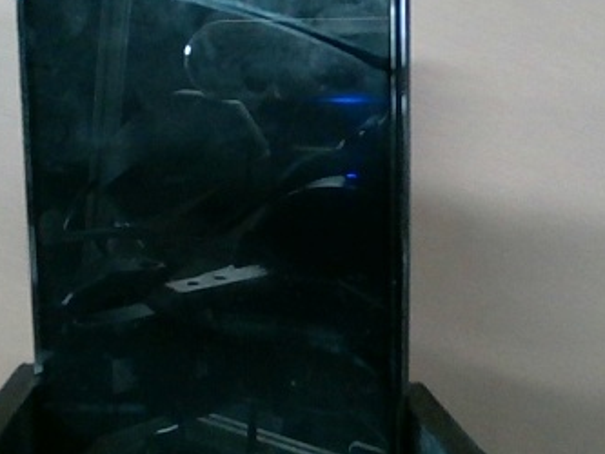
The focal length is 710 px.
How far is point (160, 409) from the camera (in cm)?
13.0
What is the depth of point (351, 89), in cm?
12.1
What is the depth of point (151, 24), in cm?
12.3
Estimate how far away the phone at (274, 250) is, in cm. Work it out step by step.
Actual size ≈ 6.8 cm
Edge pixels: (33, 250), (406, 250)
Size in the image = 406 − 33 = 373 px
Depth = focal length × actual size ÷ size in the image = 710 × 6.8 ÷ 373 = 12.9 cm
